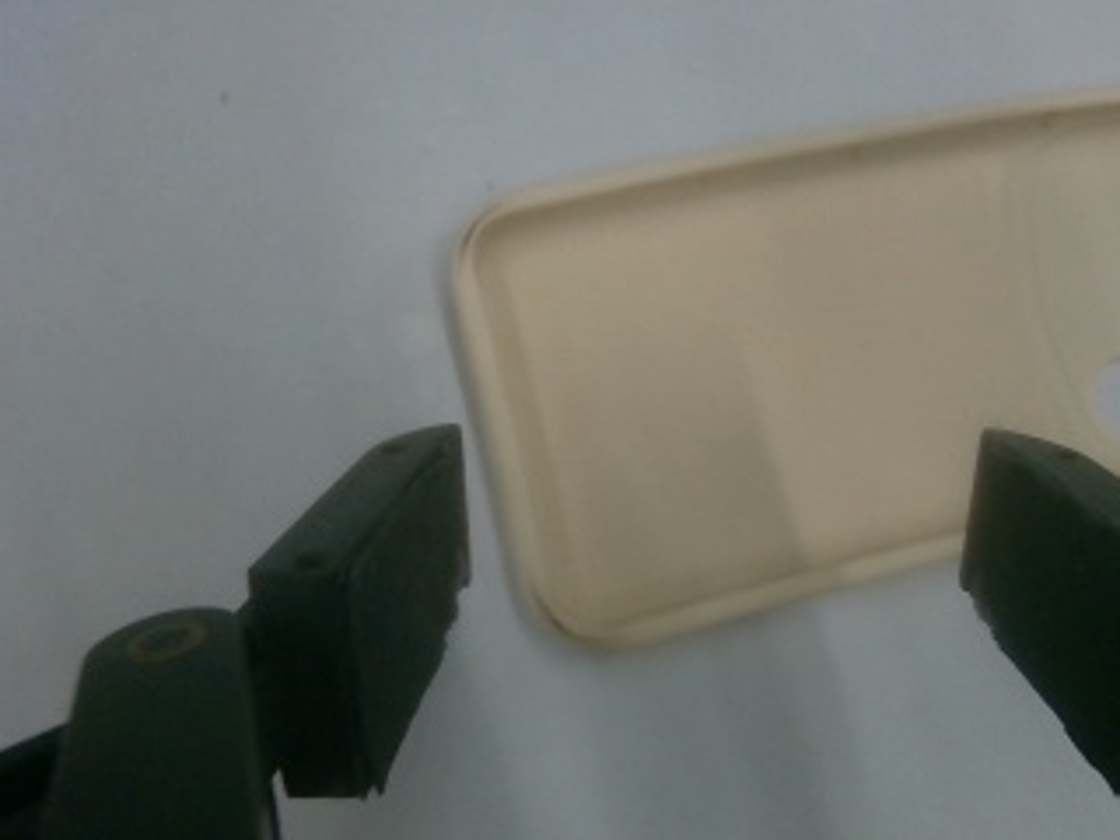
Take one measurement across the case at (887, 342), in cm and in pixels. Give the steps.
Real size ≈ 8.7 cm
Opposite edges: (829, 139), (948, 556)
Apparent size = √((948 - 829)² + (556 - 139)²) = 434 px
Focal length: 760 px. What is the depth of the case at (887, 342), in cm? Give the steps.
Depth = focal length × real size / apparent size = 760 × 8.7 / 434 = 15.2 cm
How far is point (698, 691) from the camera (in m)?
0.14
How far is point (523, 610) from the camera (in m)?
0.14
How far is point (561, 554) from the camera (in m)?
0.14
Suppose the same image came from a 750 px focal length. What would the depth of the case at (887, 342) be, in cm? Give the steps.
Depth = focal length × real size / apparent size = 750 × 8.7 / 434 = 15.0 cm
